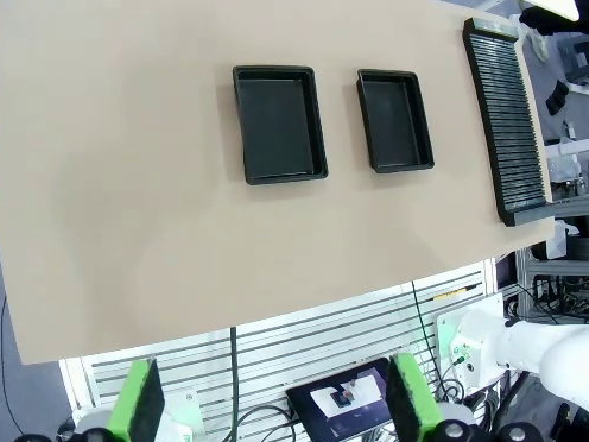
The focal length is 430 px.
**Compare the point at (571, 169) with the point at (390, 102): which one is closer to the camera?**
the point at (390, 102)

**Which one is closer to the lens, the point at (315, 319) or the point at (162, 11), in this image?**
the point at (162, 11)

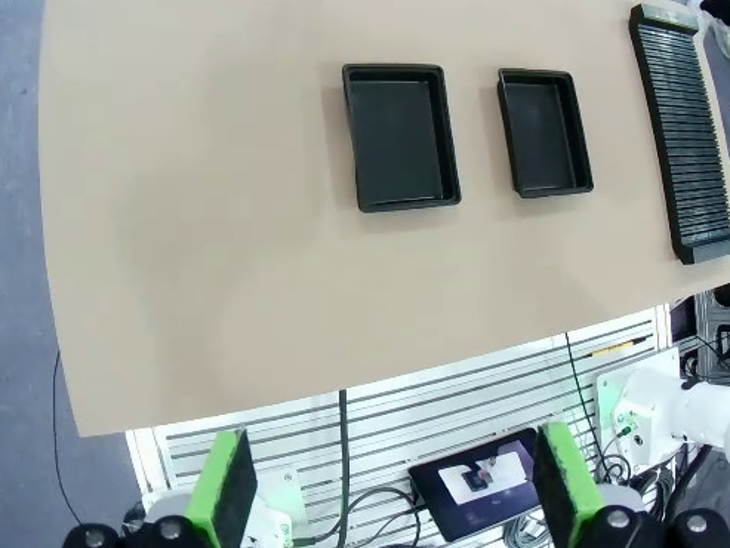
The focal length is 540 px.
**Compare the point at (248, 268) with the point at (698, 433): which one is closer to the camera?**
the point at (248, 268)

**Which one is closer to the lens, the point at (514, 203) or the point at (649, 402), in this image?**
the point at (514, 203)

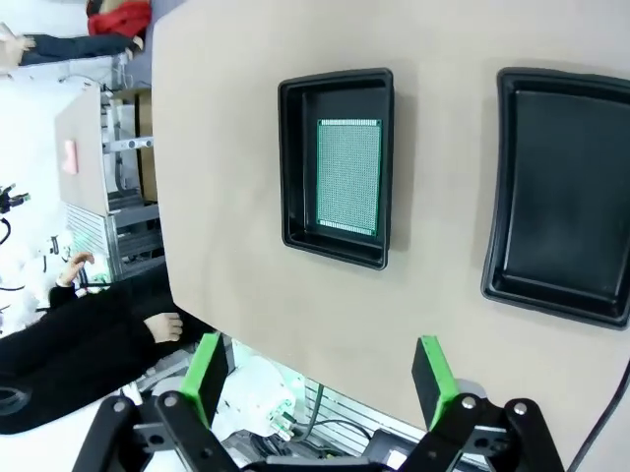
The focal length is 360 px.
**Compare the point at (157, 176) with the point at (380, 398): which one is closer to the camera?**
the point at (380, 398)

**Which one is closer to the lens, the point at (212, 145) or the point at (351, 359), in this image?**
the point at (351, 359)

